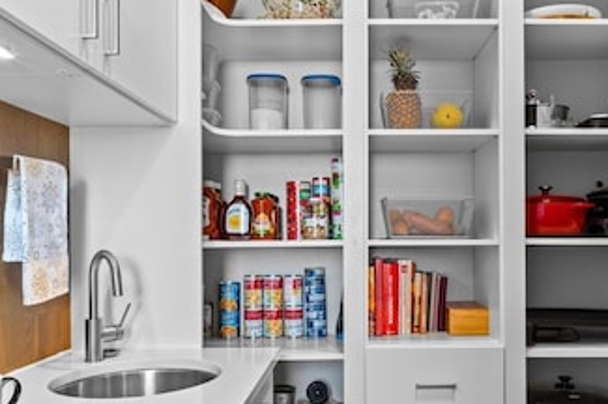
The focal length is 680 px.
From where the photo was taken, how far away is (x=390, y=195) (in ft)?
8.70

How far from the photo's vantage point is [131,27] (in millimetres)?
1770

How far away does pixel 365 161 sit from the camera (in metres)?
2.28

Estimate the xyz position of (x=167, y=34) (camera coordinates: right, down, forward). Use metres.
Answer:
(-0.41, -0.51, 2.14)

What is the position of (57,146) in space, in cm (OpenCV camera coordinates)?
(-78, -17, 222)

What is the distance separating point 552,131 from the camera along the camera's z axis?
223 centimetres

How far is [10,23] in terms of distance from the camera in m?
1.15

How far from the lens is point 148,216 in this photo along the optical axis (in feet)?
7.47

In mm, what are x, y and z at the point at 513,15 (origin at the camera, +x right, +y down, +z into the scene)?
(703, -620, 2247)

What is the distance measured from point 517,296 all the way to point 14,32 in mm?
1670

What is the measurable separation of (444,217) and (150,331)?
42.5 inches

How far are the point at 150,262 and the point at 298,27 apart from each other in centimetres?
94

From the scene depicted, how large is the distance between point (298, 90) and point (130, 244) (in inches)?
36.1

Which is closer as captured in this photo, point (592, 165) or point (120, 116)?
point (120, 116)

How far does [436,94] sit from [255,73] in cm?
71

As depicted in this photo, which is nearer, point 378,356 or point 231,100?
point 378,356

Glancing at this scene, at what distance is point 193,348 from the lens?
222cm

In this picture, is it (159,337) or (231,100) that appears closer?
(159,337)

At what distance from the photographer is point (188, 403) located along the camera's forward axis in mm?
1511

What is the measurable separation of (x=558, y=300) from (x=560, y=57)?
96 cm

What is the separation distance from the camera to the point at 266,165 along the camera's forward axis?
106 inches
